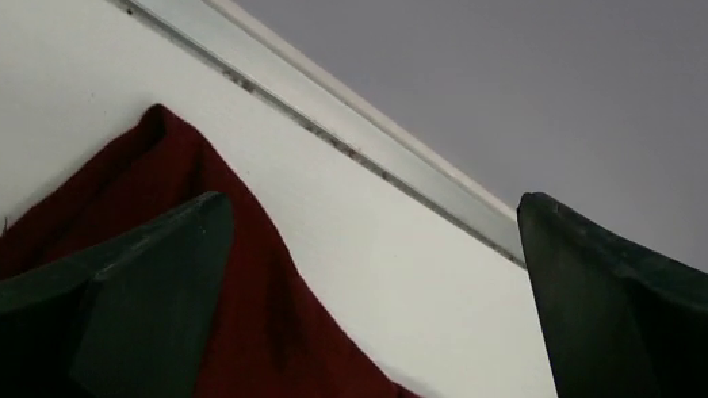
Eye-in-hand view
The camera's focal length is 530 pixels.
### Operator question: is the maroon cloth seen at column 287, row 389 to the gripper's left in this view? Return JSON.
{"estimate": true}

